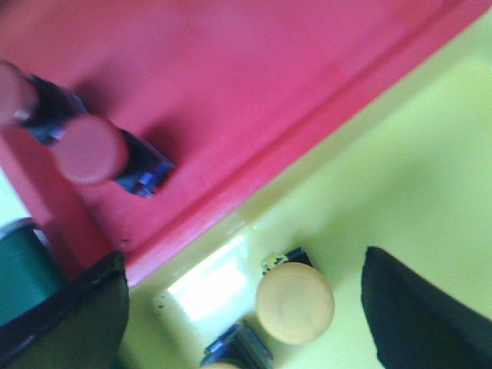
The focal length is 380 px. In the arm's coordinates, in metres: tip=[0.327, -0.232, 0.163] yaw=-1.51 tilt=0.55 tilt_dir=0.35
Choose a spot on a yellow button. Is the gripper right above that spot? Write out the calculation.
Yellow button: at (295, 301)
Going straight down, the gripper lands at: (277, 263)
Gap right in the picture ≈ 0.008 m
Gap up in the picture ≈ -0.019 m
Picture right, in the arm's axes = (cos(yaw), sin(yaw)) = (cos(-1.51), sin(-1.51)) = (0.061, -0.998)
Picture up, in the arm's axes = (-sin(yaw), cos(yaw)) = (0.998, 0.061)
Move = gap right * picture right + gap up * picture up = 0.008 * (0.061, -0.998) + (-0.019) * (0.998, 0.061) = (-0.018, -0.009) m
Goal = tip + move = (0.327, -0.232) + (-0.018, -0.009) = (0.309, -0.241) m
Distance to move = sqrt((-0.018)^2 + (-0.009)^2) = 0.02012 m
Lined up (within 0.02 m)? 0.02012 >= 0.02, so no
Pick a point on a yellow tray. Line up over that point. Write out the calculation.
Yellow tray: at (415, 161)
Going straight down, the gripper lands at: (277, 263)
Gap right in the picture ≈ 0.086 m
Gap up in the picture ≈ 0.060 m
Picture right, in the arm's axes = (cos(yaw), sin(yaw)) = (cos(-1.51), sin(-1.51)) = (0.061, -0.998)
Picture up, in the arm's axes = (-sin(yaw), cos(yaw)) = (0.998, 0.061)
Move = gap right * picture right + gap up * picture up = 0.086 * (0.061, -0.998) + 0.060 * (0.998, 0.061) = (0.065, -0.082) m
Goal = tip + move = (0.327, -0.232) + (0.065, -0.082) = (0.392, -0.314) m
Distance to move = sqrt(0.065^2 + (-0.082)^2) = 0.105 m
Lined up before the move (within 0.02 m)? 0.105 >= 0.02, so no
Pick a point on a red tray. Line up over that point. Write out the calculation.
Red tray: at (231, 84)
Going straight down, the gripper lands at: (277, 263)
Gap right in the picture ≈ -0.036 m
Gap up in the picture ≈ 0.122 m
Picture right, in the arm's axes = (cos(yaw), sin(yaw)) = (cos(-1.51), sin(-1.51)) = (0.061, -0.998)
Picture up, in the arm's axes = (-sin(yaw), cos(yaw)) = (0.998, 0.061)
Move = gap right * picture right + gap up * picture up = -0.036 * (0.061, -0.998) + 0.122 * (0.998, 0.061) = (0.120, 0.043) m
Goal = tip + move = (0.327, -0.232) + (0.120, 0.043) = (0.447, -0.189) m
Distance to move = sqrt(0.120^2 + 0.043^2) = 0.127 m
Lined up before the move (within 0.02 m)? 0.127 >= 0.02, so no
